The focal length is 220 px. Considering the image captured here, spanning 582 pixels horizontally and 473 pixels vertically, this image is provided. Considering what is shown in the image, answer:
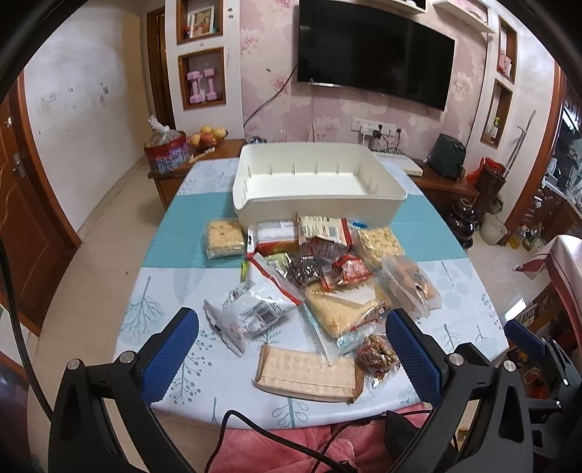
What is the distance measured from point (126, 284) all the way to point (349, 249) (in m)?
1.39

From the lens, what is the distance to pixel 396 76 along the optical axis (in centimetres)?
107.7

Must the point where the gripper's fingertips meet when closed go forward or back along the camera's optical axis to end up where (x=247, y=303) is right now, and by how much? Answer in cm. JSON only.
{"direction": "forward", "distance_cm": 12.9}

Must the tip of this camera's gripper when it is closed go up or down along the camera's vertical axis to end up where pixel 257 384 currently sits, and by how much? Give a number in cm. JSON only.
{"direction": "down", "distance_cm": 12.7}

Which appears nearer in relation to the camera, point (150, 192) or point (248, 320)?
point (248, 320)

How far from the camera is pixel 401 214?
50.3 cm

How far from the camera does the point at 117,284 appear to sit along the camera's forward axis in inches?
44.01

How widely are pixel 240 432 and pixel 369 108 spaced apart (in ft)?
5.91

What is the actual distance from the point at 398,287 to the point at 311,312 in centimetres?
12.5

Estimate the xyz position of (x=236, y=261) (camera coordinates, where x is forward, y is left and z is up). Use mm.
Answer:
(370, 88, -25)

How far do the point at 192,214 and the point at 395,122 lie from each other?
5.427 ft

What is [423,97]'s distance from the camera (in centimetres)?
115.3

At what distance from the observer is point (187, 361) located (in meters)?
0.25

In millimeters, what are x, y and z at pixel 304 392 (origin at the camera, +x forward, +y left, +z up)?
(216, -18, -166)

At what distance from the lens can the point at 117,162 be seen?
1598mm

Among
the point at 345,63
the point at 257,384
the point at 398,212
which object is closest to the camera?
the point at 257,384

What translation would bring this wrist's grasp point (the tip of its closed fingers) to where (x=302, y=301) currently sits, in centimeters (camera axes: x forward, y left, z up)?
(14.9, -1.8, -3.5)

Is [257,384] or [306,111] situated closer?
[257,384]

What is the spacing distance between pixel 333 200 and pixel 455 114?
188.6cm

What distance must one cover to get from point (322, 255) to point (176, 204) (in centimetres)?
36.7

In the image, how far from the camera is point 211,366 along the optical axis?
24.5 centimetres

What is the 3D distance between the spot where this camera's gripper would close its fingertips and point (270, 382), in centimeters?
15.4

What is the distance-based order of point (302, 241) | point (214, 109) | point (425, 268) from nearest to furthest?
1. point (302, 241)
2. point (425, 268)
3. point (214, 109)

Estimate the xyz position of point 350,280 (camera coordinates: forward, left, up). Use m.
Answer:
(0.296, -0.084, -0.047)

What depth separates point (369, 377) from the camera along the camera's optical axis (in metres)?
0.24

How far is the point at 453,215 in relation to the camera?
4.421 feet

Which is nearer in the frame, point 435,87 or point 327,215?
point 327,215
